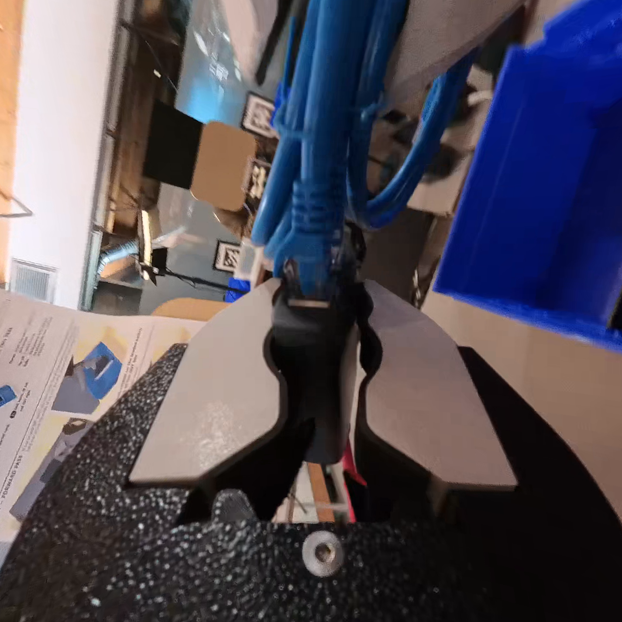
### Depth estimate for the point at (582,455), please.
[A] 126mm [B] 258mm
B

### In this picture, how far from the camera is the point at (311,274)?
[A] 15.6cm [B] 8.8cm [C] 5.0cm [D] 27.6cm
B

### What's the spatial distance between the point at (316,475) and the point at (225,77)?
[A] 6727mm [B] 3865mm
B

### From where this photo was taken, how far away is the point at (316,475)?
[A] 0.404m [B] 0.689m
B

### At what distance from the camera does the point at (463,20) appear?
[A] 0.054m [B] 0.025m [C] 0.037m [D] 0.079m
D

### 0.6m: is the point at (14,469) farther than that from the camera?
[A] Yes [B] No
B

